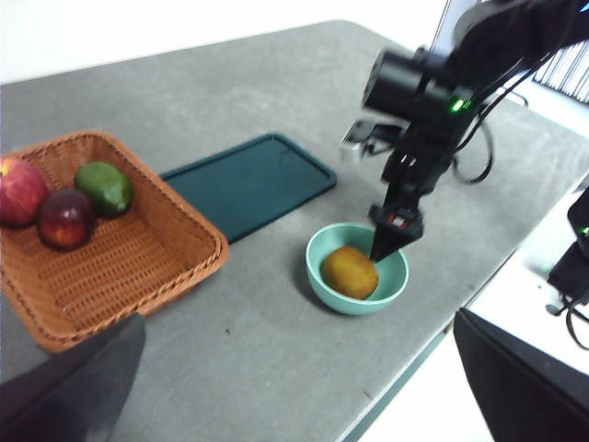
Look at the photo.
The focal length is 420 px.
Suppose the image is cut down the middle and the two halves trade places. Would the dark red fruit at <63, 218> then sit in the left-hand half? Return JSON.
Answer: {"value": "no"}
In a left-to-right scan of the image, is the red apple met after or before the midpoint? Return JSON.
Answer: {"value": "before"}
